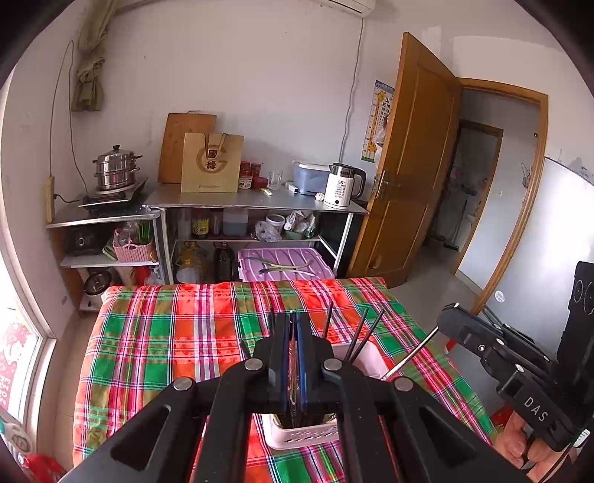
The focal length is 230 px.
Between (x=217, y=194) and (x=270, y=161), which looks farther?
(x=270, y=161)

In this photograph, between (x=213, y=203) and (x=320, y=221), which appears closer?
(x=213, y=203)

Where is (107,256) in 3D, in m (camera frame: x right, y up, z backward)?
(-0.993, 0.017, -0.913)

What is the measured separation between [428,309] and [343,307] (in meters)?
1.650

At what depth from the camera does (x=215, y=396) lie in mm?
60

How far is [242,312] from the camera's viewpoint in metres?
0.480

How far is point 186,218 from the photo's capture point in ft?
4.096

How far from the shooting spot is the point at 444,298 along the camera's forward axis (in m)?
1.946

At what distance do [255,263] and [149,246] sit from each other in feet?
2.029

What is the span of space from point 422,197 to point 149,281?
1968 mm

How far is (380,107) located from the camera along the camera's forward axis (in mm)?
1370

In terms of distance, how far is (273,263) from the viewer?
4.468 feet

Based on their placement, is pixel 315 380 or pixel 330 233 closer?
pixel 315 380

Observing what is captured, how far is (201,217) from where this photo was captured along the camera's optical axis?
129.6cm

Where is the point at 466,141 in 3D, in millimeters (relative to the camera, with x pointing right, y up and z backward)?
(2468, 1697, -2238)

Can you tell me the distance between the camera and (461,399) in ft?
1.047

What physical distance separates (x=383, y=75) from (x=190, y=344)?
6.495 ft
